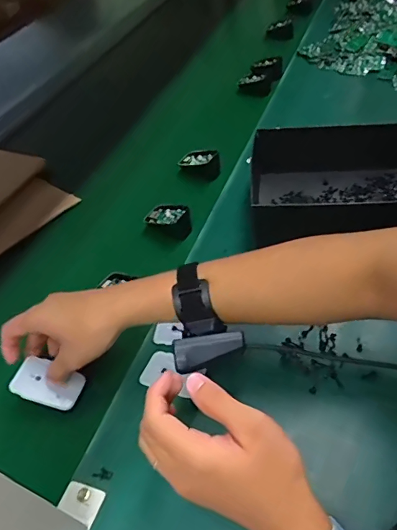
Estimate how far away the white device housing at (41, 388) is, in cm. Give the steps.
Edge pixels: (17, 371), (78, 398)
Actual span ≈ 7.2 cm
Apparent span = √((78 − 17)² + (398 − 371)²) = 67 px
Focal length ≈ 440 px
Distance from the camera = focal length × actual span / apparent span = 440 × 7.2 / 67 = 47.3 cm
